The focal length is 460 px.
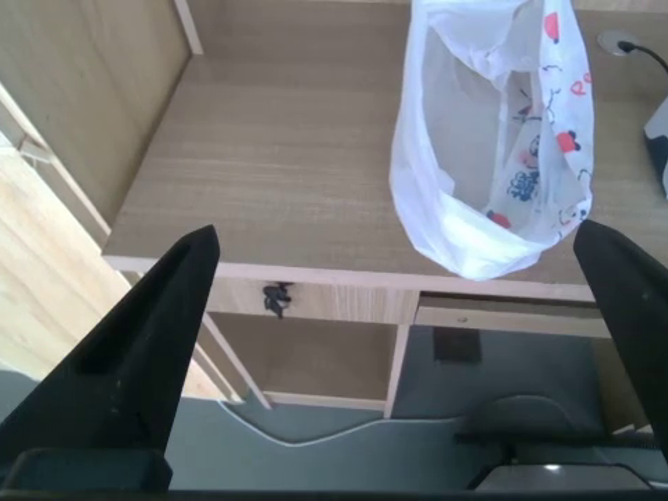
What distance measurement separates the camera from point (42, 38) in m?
0.402

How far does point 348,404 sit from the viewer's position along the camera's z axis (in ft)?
3.433

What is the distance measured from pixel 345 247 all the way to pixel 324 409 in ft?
2.393

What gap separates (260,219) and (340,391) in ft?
2.025

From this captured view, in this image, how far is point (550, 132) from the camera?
0.475 meters

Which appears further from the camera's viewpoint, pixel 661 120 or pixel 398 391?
pixel 398 391

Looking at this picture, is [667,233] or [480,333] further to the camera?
[480,333]

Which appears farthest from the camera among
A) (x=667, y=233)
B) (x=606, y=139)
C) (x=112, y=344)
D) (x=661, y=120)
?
(x=606, y=139)

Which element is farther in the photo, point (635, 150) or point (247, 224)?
point (635, 150)

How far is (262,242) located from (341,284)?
90mm

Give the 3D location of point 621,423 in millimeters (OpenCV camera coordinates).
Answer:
(617, 372, 964)

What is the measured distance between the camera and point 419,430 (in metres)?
1.050

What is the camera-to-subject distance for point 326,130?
56.1 centimetres

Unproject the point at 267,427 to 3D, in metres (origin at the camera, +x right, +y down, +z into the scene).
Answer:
(-0.153, 0.411, 1.071)

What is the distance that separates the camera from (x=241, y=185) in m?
0.514

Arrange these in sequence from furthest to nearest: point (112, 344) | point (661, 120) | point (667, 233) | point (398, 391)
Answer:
point (398, 391), point (661, 120), point (667, 233), point (112, 344)

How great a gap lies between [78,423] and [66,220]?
0.476 meters

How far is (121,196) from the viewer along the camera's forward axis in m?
0.532

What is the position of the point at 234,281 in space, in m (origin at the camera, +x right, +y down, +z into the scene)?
(-0.107, 0.034, 0.506)

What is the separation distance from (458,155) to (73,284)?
511 mm

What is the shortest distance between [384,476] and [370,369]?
23.6 centimetres

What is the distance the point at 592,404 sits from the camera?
1065 millimetres

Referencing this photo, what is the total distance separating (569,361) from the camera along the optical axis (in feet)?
3.677
